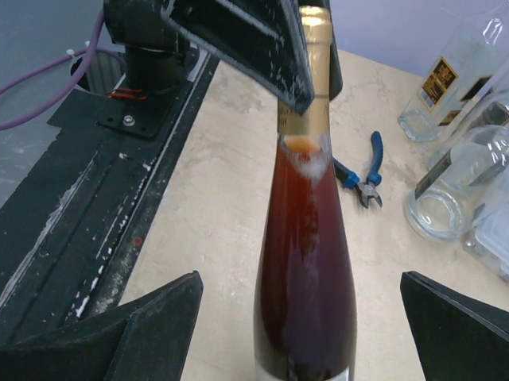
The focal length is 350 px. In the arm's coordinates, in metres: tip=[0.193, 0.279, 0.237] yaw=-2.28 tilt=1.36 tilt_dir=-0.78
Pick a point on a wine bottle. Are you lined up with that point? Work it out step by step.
Wine bottle: at (304, 293)
Going straight down, the gripper lands at: (232, 367)
Error right in the image ≈ 0.015 m
Error up in the image ≈ 0.010 m
Image right, in the arm's axes = (cos(yaw), sin(yaw)) = (cos(-2.28), sin(-2.28)) = (-0.651, -0.759)
Image up, in the arm's axes = (-sin(yaw), cos(yaw)) = (0.759, -0.651)
Move = error right · image right + error up · image up = 0.015 · (-0.651, -0.759) + 0.010 · (0.759, -0.651) = (-0.002, -0.018) m
Goal = tip + move = (0.193, 0.279) + (-0.002, -0.018) = (0.191, 0.261) m
Length of the move = √((-0.002)² + (-0.018)²) = 0.018 m
Lined up (within 0.02 m)? 0.018 < 0.02, so yes
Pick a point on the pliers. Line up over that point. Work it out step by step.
Pliers: at (348, 178)
Going straight down, the gripper lands at: (232, 367)
Error right in the image ≈ 0.129 m
Error up in the image ≈ 0.236 m
Image right, in the arm's axes = (cos(yaw), sin(yaw)) = (cos(-2.28), sin(-2.28)) = (-0.651, -0.759)
Image up, in the arm's axes = (-sin(yaw), cos(yaw)) = (0.759, -0.651)
Move = error right · image right + error up · image up = 0.129 · (-0.651, -0.759) + 0.236 · (0.759, -0.651) = (0.095, -0.252) m
Goal = tip + move = (0.193, 0.279) + (0.095, -0.252) = (0.288, 0.027) m
Length of the move = √(0.095² + (-0.252)²) = 0.269 m
Lined up to begin with (within 0.02 m)? 0.269 ≥ 0.02, so no
